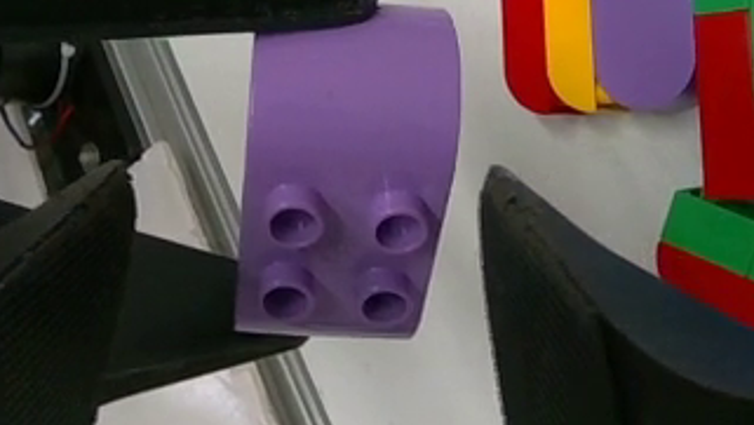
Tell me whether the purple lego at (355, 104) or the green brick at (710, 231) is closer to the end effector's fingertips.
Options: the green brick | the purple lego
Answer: the purple lego
